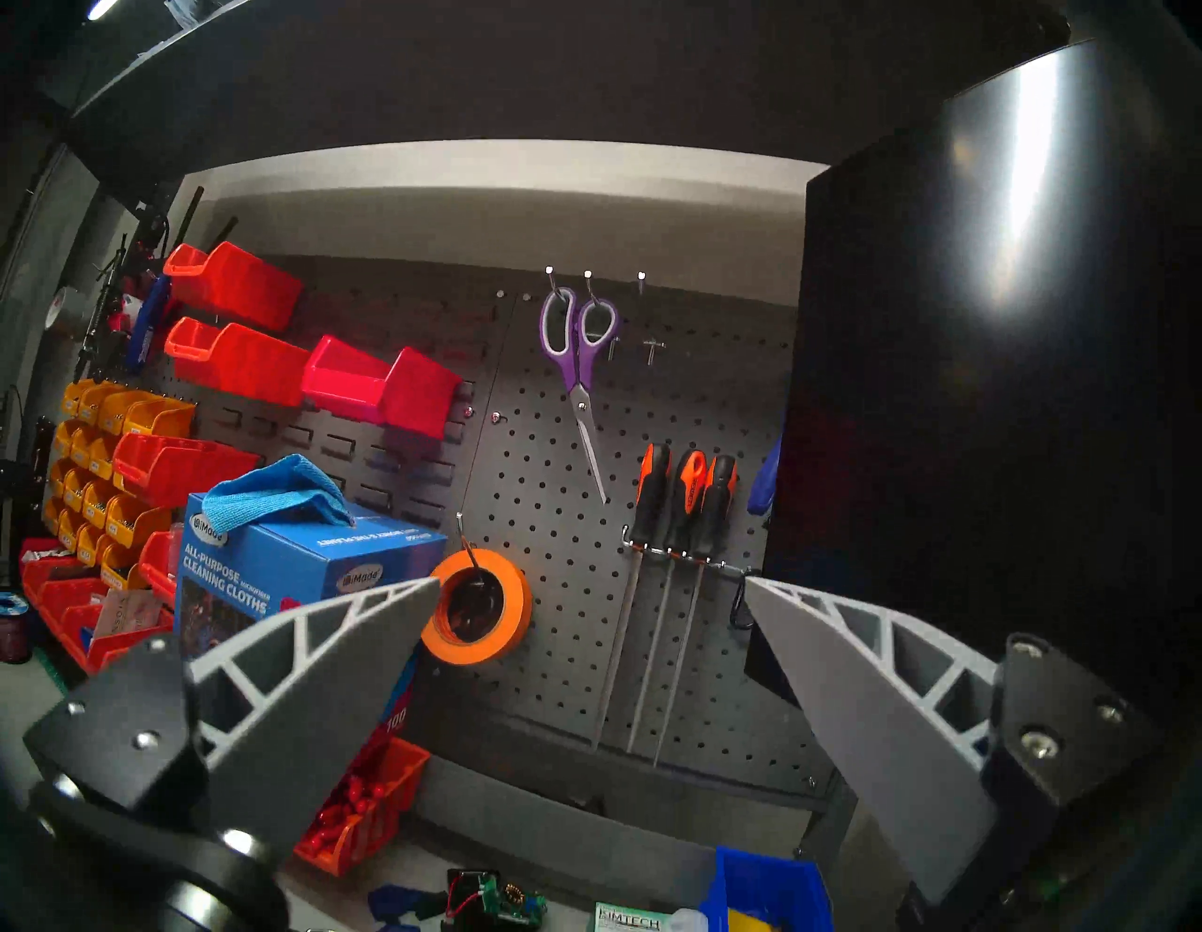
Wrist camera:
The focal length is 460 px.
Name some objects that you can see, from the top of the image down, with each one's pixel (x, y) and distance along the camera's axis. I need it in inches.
1. red plastic bin: [230, 280]; 19.4 in
2. purple scissors: [572, 336]; 16.8 in
3. red plastic bin: [235, 359]; 18.3 in
4. red plastic bin: [415, 393]; 18.2 in
5. yellow plastic bin: [161, 416]; 22.0 in
6. red plastic bin: [161, 471]; 17.6 in
7. orange black screwdriver: [653, 478]; 17.9 in
8. orange black screwdriver: [721, 479]; 17.6 in
9. blue cloth: [293, 482]; 15.5 in
10. orange black screwdriver: [688, 483]; 17.7 in
11. Kimtech wipes box: [227, 583]; 13.6 in
12. orange tape roll: [478, 617]; 18.5 in
13. red plastic bin: [399, 765]; 17.8 in
14. blue plastic bin: [791, 896]; 14.6 in

